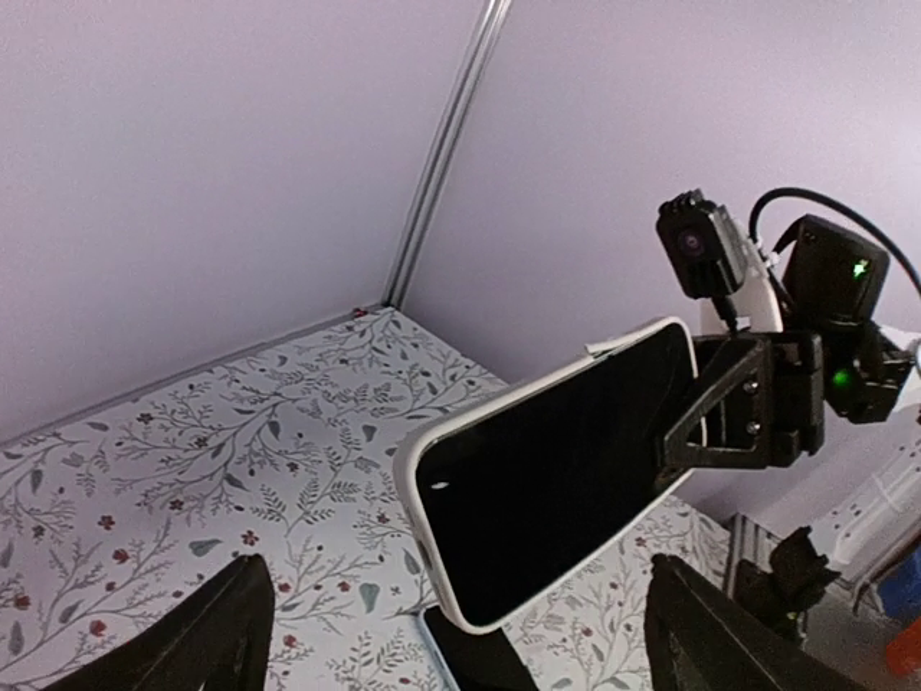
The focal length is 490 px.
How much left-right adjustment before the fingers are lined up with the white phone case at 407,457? 1.4 cm to the left
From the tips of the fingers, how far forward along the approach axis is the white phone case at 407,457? Around 4.5 cm
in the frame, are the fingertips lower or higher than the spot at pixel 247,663 Higher
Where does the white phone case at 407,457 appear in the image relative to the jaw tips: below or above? Above
